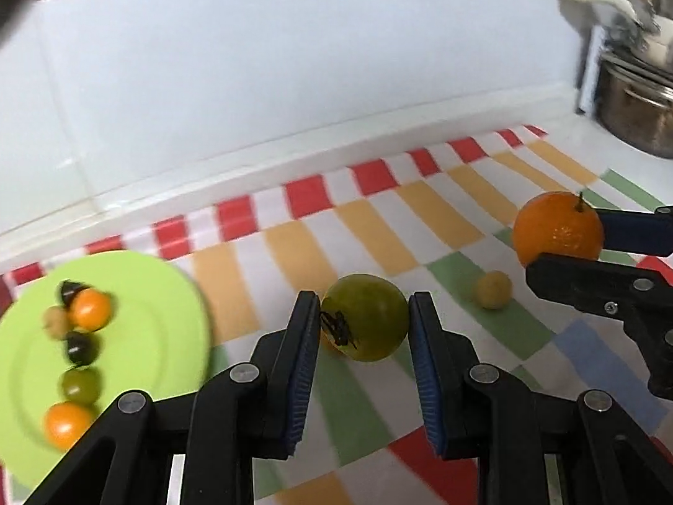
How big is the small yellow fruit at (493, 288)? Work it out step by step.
Actual span ≈ 3.0 cm
Edge pixels: (493, 270), (493, 311)
Apparent span = 311 - 270 = 41 px
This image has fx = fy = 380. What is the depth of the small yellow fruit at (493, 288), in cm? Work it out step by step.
Distance from the camera = focal length * actual span / apparent span = 380 * 3.0 / 41 = 27.8 cm
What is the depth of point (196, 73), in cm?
29.1
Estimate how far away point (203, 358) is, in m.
0.213
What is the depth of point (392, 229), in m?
0.348
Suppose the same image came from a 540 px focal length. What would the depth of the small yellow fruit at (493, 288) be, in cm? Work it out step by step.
Distance from the camera = focal length * actual span / apparent span = 540 * 3.0 / 41 = 39.5 cm
